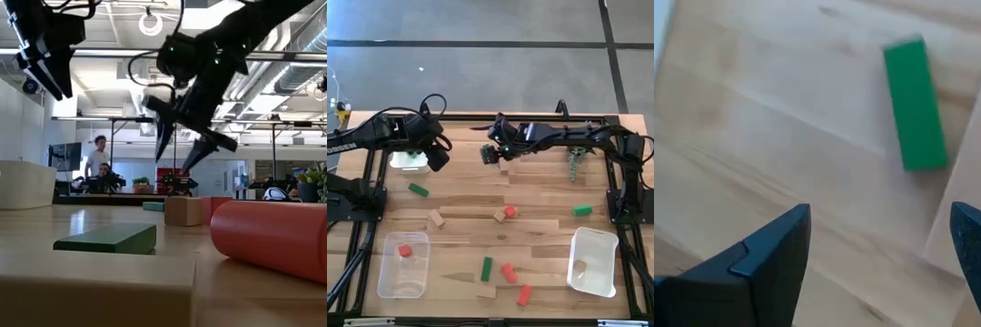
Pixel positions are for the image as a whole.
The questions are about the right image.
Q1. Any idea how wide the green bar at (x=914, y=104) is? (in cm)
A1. 2.4

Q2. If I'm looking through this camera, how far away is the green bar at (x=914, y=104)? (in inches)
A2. 6.6

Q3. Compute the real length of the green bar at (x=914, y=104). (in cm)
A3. 7.5

